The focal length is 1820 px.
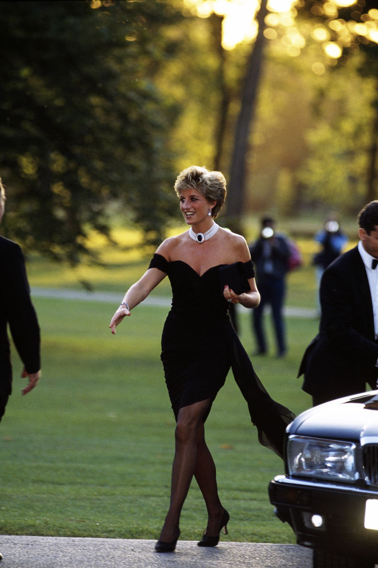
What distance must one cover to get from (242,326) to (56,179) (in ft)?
46.3

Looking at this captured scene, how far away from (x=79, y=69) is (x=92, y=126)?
1.17 m

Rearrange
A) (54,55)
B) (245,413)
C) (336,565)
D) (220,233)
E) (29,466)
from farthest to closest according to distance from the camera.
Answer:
(54,55)
(245,413)
(29,466)
(220,233)
(336,565)

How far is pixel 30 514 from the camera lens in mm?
11617

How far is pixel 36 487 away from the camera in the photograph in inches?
531

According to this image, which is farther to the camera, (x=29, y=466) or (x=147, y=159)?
(x=147, y=159)

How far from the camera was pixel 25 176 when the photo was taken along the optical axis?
33937 mm

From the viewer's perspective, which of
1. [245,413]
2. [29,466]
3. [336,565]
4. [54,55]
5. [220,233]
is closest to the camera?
[336,565]

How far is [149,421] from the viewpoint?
20.4 metres

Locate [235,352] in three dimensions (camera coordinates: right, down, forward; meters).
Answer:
(0.26, 0.39, 10.23)

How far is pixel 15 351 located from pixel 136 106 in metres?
6.15

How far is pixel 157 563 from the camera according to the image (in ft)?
30.7

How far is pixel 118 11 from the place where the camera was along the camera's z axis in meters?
31.2

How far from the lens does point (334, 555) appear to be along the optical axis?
8.52 meters

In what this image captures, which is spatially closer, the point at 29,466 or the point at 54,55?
the point at 29,466

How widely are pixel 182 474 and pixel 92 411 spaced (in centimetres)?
1166

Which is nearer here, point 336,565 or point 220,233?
point 336,565

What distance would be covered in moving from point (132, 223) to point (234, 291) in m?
24.8

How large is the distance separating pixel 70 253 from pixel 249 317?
18.5 metres

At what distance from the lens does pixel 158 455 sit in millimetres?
16500

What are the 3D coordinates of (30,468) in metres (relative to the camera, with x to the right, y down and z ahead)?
(-1.29, 1.51, 14.83)

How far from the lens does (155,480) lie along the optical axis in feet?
47.1

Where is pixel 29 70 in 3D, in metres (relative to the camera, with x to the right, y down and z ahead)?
(-2.82, -3.76, 32.00)
